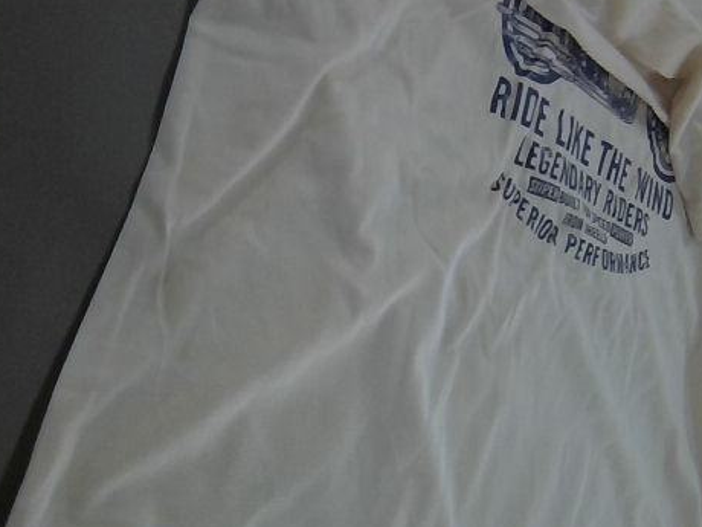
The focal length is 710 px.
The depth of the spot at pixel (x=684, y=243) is 39.3 centimeters.
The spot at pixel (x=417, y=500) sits 27.5 centimeters from the camera.
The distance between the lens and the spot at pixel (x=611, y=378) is 35.2 centimeters.
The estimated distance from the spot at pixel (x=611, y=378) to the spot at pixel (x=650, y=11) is 17.6 centimeters.
